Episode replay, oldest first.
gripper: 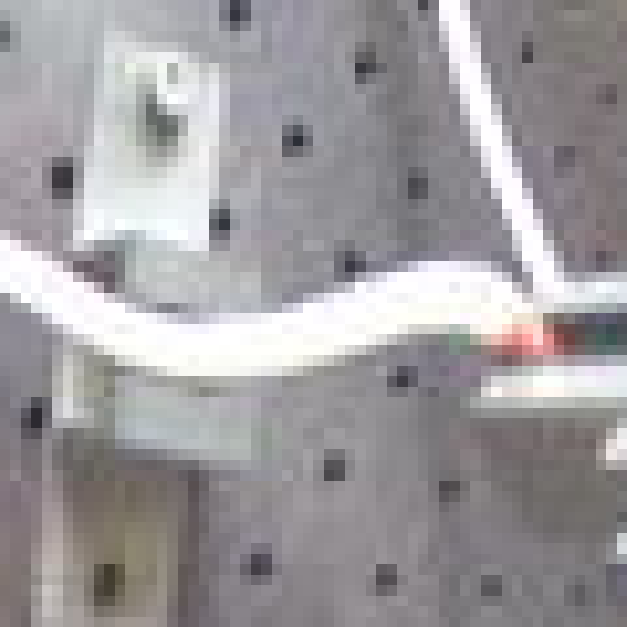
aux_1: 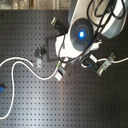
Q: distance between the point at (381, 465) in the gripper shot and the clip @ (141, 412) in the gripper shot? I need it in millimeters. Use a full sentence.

distance from the point at (381, 465) in the gripper shot to the clip @ (141, 412) in the gripper shot is roughly 78 mm

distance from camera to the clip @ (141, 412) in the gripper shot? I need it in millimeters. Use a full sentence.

The photo places the clip @ (141, 412) in the gripper shot at a depth of 175 mm.

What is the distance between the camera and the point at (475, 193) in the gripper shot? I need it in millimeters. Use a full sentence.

The point at (475, 193) in the gripper shot has a depth from the camera of 259 mm.

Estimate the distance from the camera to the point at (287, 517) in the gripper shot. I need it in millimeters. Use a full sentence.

The point at (287, 517) in the gripper shot has a depth from the camera of 225 mm.

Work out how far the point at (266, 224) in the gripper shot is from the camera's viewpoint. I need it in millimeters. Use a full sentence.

The point at (266, 224) in the gripper shot sits 224 mm from the camera.

